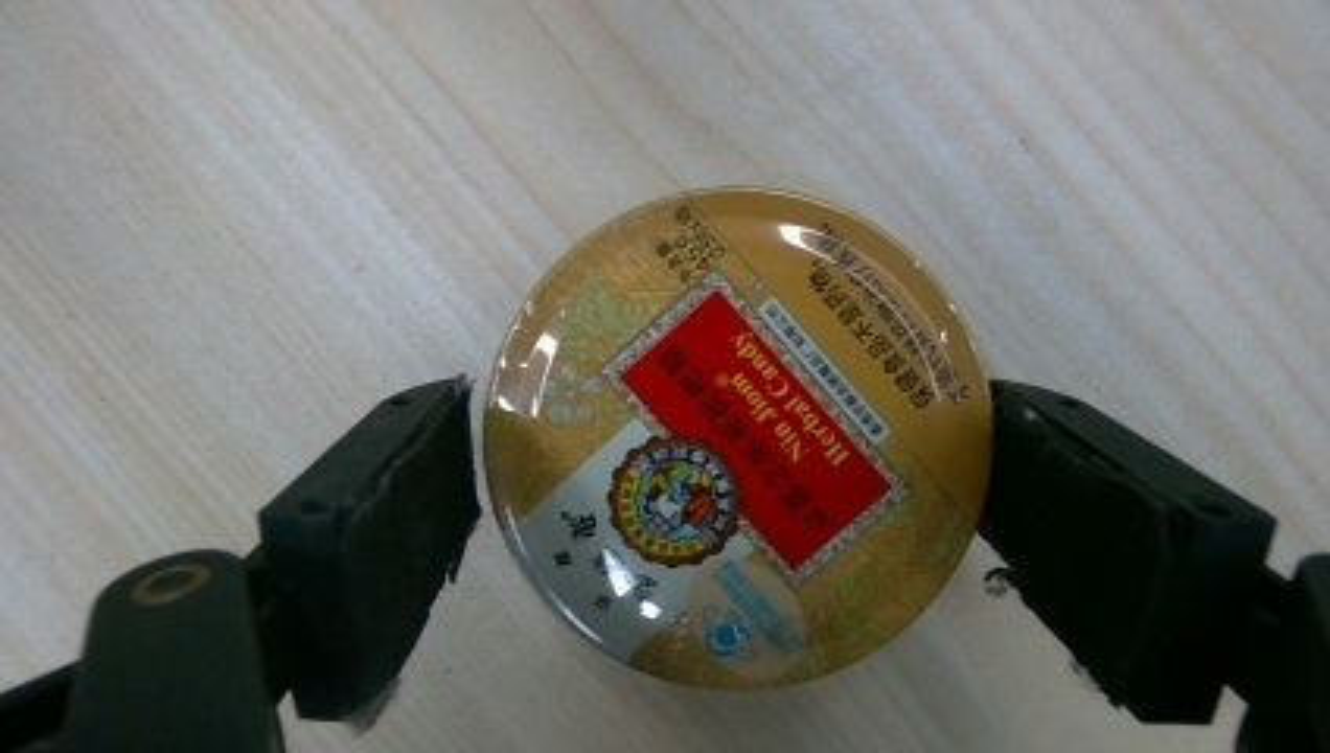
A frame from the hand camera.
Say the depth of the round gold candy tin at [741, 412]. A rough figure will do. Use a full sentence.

From the viewpoint of this photo, the round gold candy tin at [741, 412] is 3 in away.

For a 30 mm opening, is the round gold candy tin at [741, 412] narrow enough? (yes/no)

No

